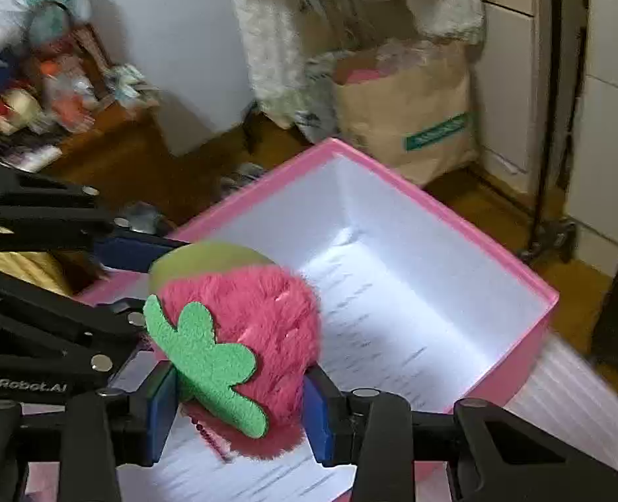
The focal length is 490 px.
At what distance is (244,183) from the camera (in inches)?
57.31

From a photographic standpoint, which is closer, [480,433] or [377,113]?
[480,433]

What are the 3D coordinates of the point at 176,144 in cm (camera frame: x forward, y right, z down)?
(154.1, -42.4, -34.9)

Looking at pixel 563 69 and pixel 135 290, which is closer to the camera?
pixel 135 290

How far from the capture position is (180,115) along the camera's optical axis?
149.2 centimetres

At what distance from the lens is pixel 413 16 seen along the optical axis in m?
1.145

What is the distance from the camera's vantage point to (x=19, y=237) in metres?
0.185

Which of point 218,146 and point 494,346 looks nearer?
point 494,346

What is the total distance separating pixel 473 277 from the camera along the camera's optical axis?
0.300 m

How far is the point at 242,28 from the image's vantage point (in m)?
0.870

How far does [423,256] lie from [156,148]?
901mm

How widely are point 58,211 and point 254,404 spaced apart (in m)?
0.128

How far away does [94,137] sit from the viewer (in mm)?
981

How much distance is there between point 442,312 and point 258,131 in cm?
140.4

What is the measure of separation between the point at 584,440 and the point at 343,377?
0.182 meters

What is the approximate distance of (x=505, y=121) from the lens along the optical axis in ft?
3.909

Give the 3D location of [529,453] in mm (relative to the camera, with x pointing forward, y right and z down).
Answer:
(77, 41, 36)
